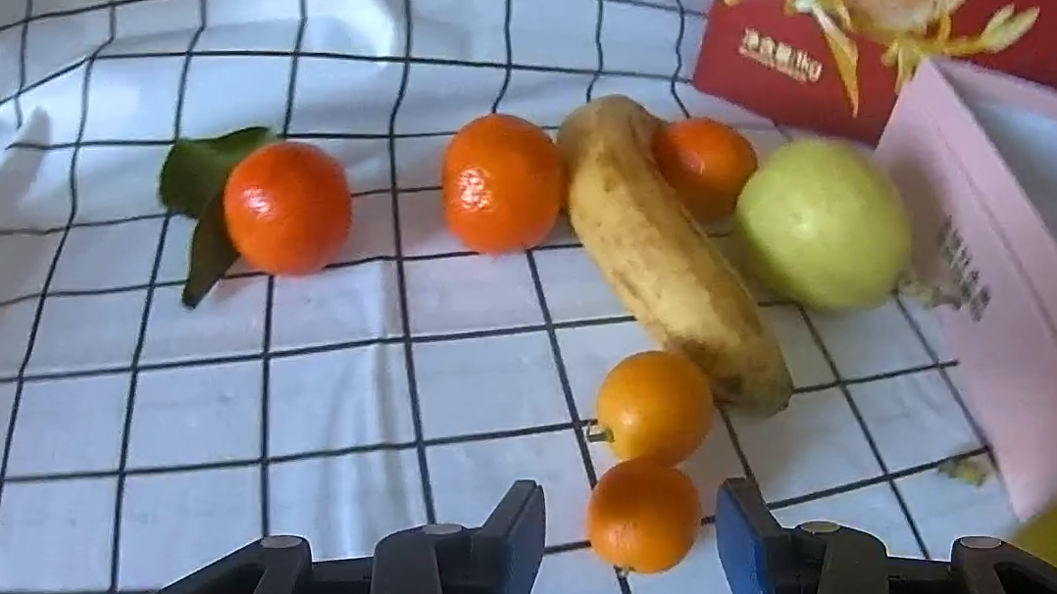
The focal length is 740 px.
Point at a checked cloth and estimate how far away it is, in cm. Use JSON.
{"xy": [183, 408], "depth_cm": 19.6}
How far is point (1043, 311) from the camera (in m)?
0.217
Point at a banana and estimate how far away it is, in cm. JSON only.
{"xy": [664, 251], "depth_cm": 22.7}
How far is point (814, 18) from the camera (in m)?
0.316
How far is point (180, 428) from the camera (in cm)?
19.1
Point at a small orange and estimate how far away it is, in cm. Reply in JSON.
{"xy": [645, 514], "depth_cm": 17.9}
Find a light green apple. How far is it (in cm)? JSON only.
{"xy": [821, 220], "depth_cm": 23.7}
